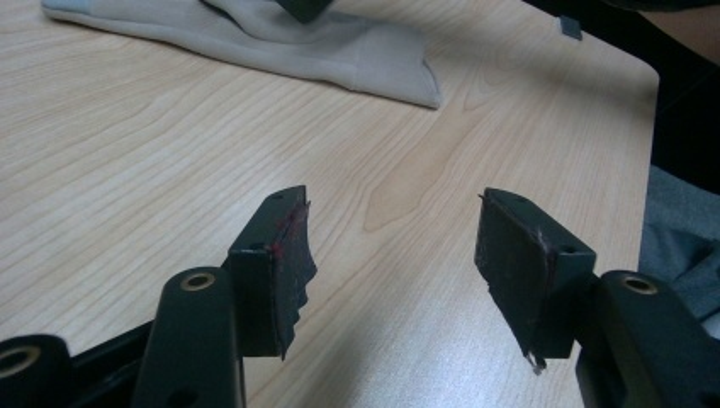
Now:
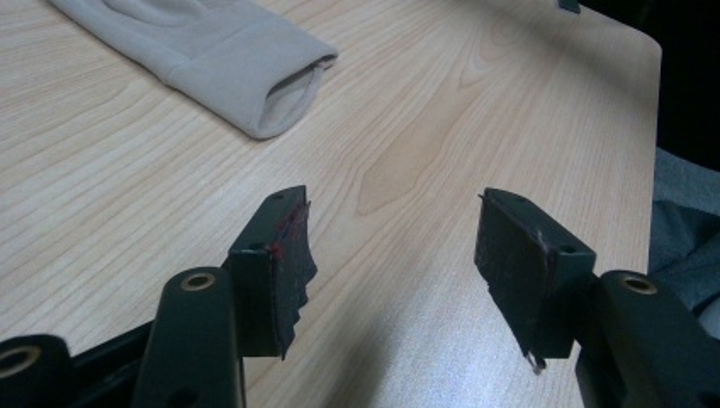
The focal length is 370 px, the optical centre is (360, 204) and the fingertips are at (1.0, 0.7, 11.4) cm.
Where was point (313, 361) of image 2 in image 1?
[320, 367]
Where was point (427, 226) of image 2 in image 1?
[428, 244]
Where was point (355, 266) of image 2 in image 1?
[361, 279]
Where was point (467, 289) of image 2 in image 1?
[464, 305]
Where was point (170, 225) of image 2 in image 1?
[192, 235]
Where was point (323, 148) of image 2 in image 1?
[334, 166]
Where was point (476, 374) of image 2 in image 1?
[469, 385]
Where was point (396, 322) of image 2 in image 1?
[398, 333]
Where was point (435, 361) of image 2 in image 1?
[432, 371]
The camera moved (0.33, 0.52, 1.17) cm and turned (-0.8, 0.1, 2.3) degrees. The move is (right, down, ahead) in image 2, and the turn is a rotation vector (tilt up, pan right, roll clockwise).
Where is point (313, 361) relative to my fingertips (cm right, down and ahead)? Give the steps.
Match in image 1: (320, 367)
Lens distortion: small
Corrected for the turn = (320, 367) rotated by (0.8, -0.1, -2.3) degrees = (326, 362)
Parallax in x = 326 − 313 = 13 px
Pixels from centre = 326 − 360 = -34 px
Depth = (focal length × move right − pixels from centre × move ahead) / parallax = (370 × 0.33 − (-34) × 1.17) / 13 = (122.1 − (-39.78)) / 13 = 161.88 / 13 = 12.5 cm
Right of the camera = (x − centre x) × depth / focal length = (313 − 360) × 12.5 / 370 = -1.6 cm
Down from the camera = (y − centre y) × depth / focal length = (361 − 204) × 12.5 / 370 = 5.3 cm
From the fingertips = (right, down, depth) − fingertips = (-1.6, 5.3, 12.5) − (1.0, 0.7, 11.4) = (-2.6, 4.6, 1.1) cm
Would the fingertips close on that exact spot? no
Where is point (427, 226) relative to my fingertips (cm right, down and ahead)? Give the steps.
Match in image 1: (428, 244)
Lens distortion: small
Corrected for the turn = (428, 244) rotated by (0.8, -0.1, -2.3) degrees = (429, 236)
Parallax in y = 236 − 226 = 10 px
Pixels from centre = 236 − 204 = 32 px
Depth = (focal length × move down − pixels from centre × move ahead) / parallax = (370 × 0.52 − 32 × 1.17) / 10 = (192.4 − 37.44) / 10 = 154.96 / 10 = 15.5 cm
Right of the camera = (x − centre x) × depth / focal length = (427 − 360) × 15.5 / 370 = 2.8 cm
Down from the camera = (y − centre y) × depth / focal length = (226 − 204) × 15.5 / 370 = 0.9 cm
From the fingertips = (right, down, depth) − fingertips = (2.8, 0.9, 15.5) − (1.0, 0.7, 11.4) = (1.8, 0.2, 4.1) cm
Would the fingertips close on that exact spot? no
